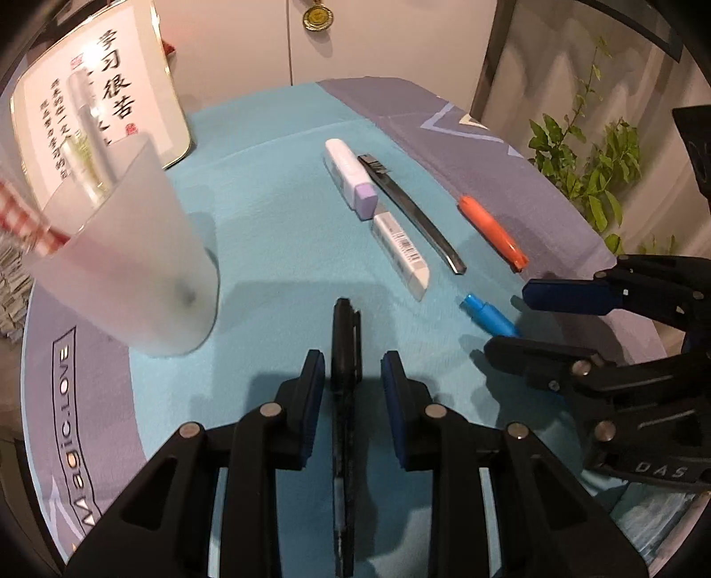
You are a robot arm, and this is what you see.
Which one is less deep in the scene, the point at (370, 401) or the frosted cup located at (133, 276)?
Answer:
The frosted cup located at (133, 276).
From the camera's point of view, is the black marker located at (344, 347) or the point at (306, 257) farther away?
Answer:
The point at (306, 257).
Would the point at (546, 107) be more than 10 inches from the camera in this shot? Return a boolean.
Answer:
True
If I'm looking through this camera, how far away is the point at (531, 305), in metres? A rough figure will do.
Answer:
0.13 metres.
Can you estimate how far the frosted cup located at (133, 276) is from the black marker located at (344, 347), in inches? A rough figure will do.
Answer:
4 inches.
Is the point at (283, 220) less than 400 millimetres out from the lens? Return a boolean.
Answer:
True
